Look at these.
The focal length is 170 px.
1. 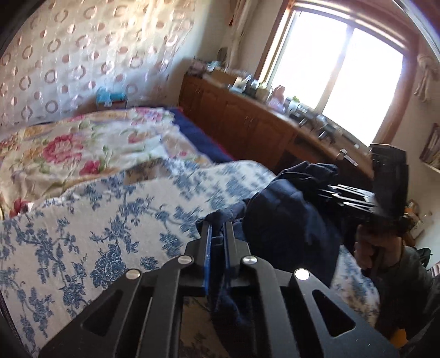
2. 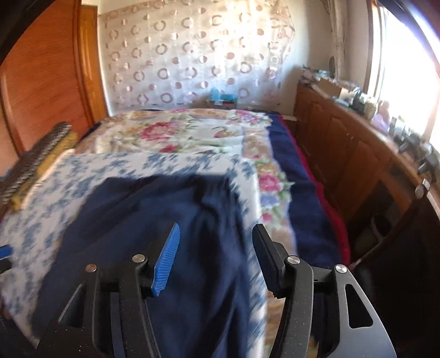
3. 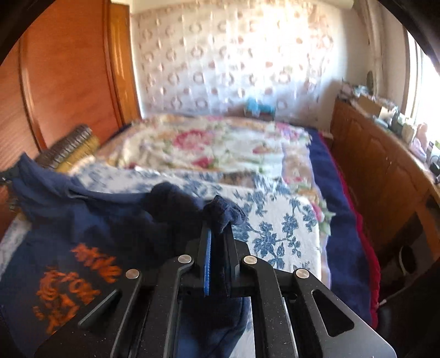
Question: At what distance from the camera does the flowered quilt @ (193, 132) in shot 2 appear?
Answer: 1.01 m

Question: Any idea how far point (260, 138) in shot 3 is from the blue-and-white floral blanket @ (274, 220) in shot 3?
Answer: 0.87 m

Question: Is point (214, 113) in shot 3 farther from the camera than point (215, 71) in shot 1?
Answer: yes

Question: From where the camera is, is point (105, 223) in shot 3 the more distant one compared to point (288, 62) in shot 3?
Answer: no

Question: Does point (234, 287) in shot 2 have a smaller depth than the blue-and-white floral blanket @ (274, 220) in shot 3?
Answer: yes

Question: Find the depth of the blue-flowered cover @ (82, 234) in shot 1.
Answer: 0.14 m

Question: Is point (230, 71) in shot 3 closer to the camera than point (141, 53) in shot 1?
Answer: no

